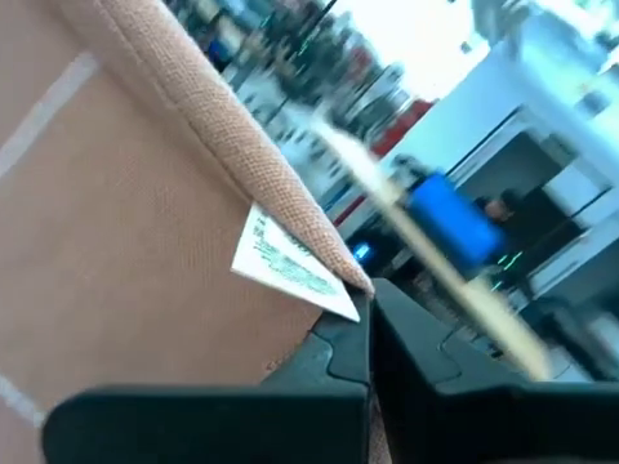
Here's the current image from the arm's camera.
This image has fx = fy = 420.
does the spot at pixel [400, 184] sit further than 7.5 m away from the lens
Yes or no? -> No
does the spot at pixel [421, 22] sit further than 2.4 m away from the lens
Yes or no? -> Yes
does the spot at pixel [494, 240] sit further than 3.3 m away from the lens
Yes or no? -> No
does the spot at pixel [515, 132] sit further than 2 m away from the lens
Yes or no? -> Yes
does the spot at pixel [599, 436] sit further than 0.021 m away from the lens
Yes or no? -> Yes
does the spot at pixel [510, 348] sit further than 4 m away from the lens
Yes or no? -> No
